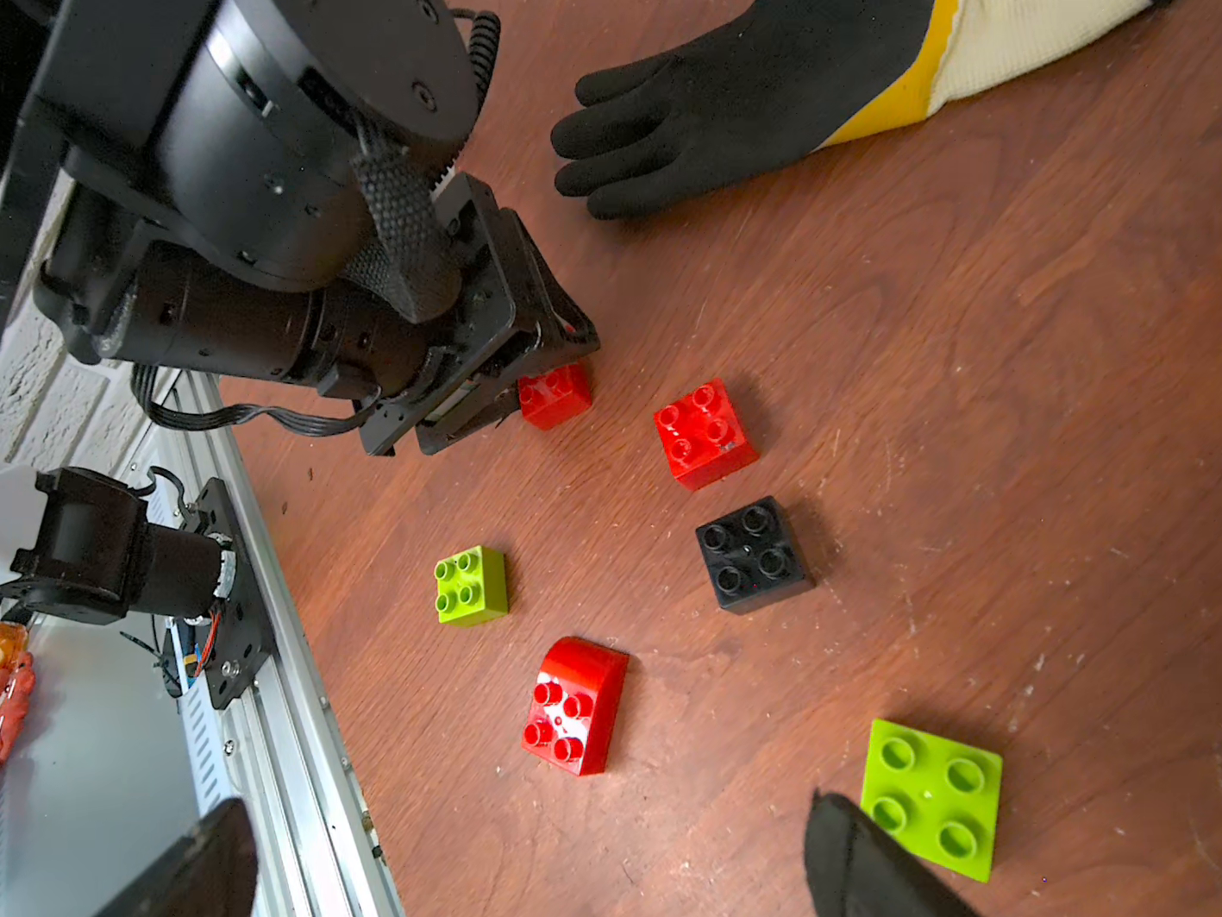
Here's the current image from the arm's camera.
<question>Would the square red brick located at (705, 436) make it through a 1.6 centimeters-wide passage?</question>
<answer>No.</answer>
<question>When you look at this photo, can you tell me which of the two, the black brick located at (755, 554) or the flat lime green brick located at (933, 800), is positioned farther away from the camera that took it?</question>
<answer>The black brick.</answer>
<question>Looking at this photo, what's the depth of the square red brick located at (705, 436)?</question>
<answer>23.5 centimeters.</answer>
